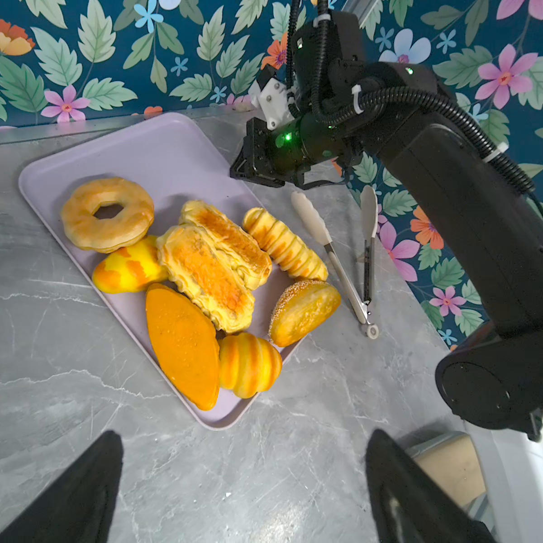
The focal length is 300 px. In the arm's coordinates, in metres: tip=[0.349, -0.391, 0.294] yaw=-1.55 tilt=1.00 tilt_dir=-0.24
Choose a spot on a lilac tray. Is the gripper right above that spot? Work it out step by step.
Lilac tray: at (160, 153)
Spot straight below the gripper: (146, 446)
Error right in the picture ≈ -0.035 m (as if seen from straight overhead; perspective puts the point's pixel right of the landing spot)
Error up in the picture ≈ 0.368 m
Picture right, in the arm's axes = (cos(yaw), sin(yaw)) = (cos(-1.55), sin(-1.55)) = (0.021, -1.000)
Picture up, in the arm's axes = (-sin(yaw), cos(yaw)) = (1.000, 0.021)
Move = error right × picture right + error up × picture up = -0.035 × (0.021, -1.000) + 0.368 × (1.000, 0.021) = (0.367, 0.043) m
Target = tip + move = (0.349, -0.391) + (0.367, 0.043) = (0.716, -0.348) m
Distance to move = √(0.367² + 0.043²) = 0.370 m
Lined up (within 0.02 m)? 0.370 ≥ 0.02, so no
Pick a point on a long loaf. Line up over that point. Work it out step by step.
Long loaf: at (278, 240)
Spot straight below the gripper: (146, 446)
Error right in the picture ≈ 0.130 m
Error up in the picture ≈ 0.228 m
Picture right, in the arm's axes = (cos(yaw), sin(yaw)) = (cos(-1.55), sin(-1.55)) = (0.021, -1.000)
Picture up, in the arm's axes = (-sin(yaw), cos(yaw)) = (1.000, 0.021)
Move = error right × picture right + error up × picture up = 0.130 × (0.021, -1.000) + 0.228 × (1.000, 0.021) = (0.231, -0.125) m
Target = tip + move = (0.349, -0.391) + (0.231, -0.125) = (0.580, -0.516) m
Distance to move = √(0.231² + (-0.125)²) = 0.263 m
Lined up already (within 0.02 m)? 0.263 ≥ 0.02, so no
